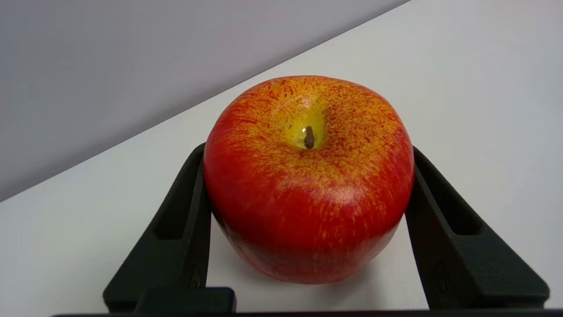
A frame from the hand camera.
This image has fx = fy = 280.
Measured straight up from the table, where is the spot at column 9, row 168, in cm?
1.7
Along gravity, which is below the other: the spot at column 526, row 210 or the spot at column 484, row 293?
spot at column 526, row 210
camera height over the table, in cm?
14.6
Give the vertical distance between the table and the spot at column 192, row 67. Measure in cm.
3.0
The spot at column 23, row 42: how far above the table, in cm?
7.8
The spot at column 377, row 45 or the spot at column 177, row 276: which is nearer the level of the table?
spot at column 377, row 45
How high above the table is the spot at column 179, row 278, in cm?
8.0
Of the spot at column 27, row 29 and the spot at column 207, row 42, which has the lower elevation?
spot at column 207, row 42
